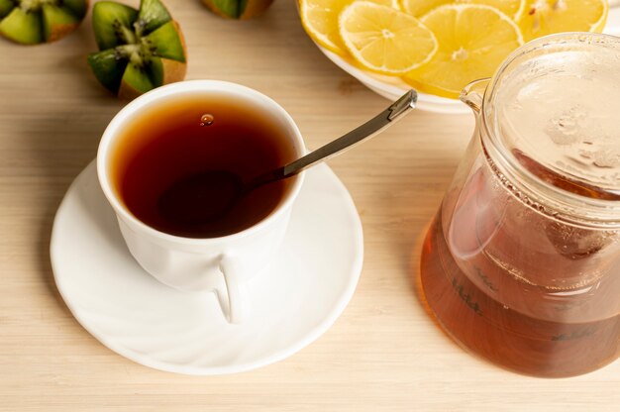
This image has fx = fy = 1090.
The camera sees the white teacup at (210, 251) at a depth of 440mm.
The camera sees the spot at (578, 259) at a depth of 460mm.
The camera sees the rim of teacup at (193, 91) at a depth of 486mm.
